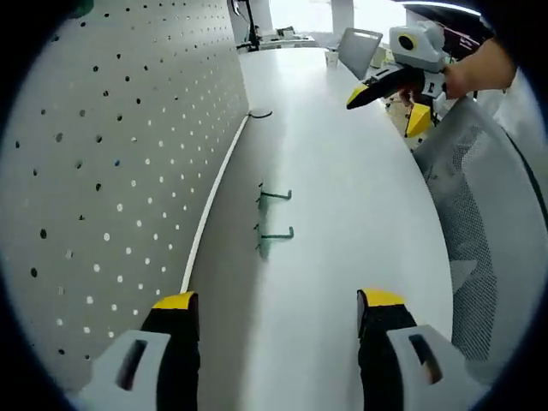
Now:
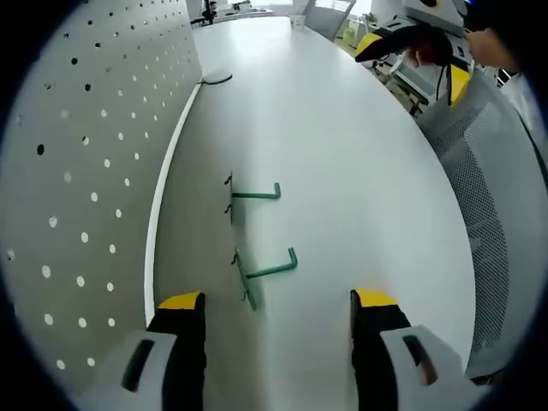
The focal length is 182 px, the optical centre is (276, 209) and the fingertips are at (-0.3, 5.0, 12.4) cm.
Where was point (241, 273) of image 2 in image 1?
[258, 234]
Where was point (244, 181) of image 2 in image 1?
[270, 187]
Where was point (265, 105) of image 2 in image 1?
[296, 136]
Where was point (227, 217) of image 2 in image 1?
[256, 205]
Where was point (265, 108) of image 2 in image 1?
[296, 137]
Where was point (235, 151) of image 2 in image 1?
[267, 167]
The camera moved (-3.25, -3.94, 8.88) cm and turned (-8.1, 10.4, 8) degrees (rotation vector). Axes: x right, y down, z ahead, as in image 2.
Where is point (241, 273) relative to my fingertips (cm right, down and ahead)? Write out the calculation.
Same point in image 1: (258, 234)
Lens distortion: small
Corrected for the turn = (258, 234) rotated by (8.1, -10.4, -8) degrees = (226, 213)
Parallax in y = 213 - 273 = -60 px
Pixels from centre = 213 - 209 = 4 px
Depth = (focal length · move down - pixels from centre · move ahead) / parallax = (182 · (-3.94) - 4 · 8.88) / (-60) = (-717.08 - 35.52) / (-60) = -752.6 / (-60) = 12.5 cm
Right of the camera ≈ -2.5 cm
Down from the camera ≈ 4.7 cm
Offset = (right, down, depth) - fingertips = (-2.5, 4.7, 12.5) - (-0.3, 5.0, 12.4) = (-2.2, -0.3, 0.1) cm
Between the fingers? maybe
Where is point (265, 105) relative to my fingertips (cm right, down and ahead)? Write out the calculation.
Same point in image 1: (296, 136)
Lens distortion: too large to triangulate
Depth ≈ 20.7 cm
Right of the camera ≈ -1.3 cm
Down from the camera ≈ -13.4 cm
Offset = (right, down, depth) - fingertips = (-1.3, -13.4, 20.7) - (-0.3, 5.0, 12.4) = (-1.0, -18.4, 8.3) cm
Between the fingers? no
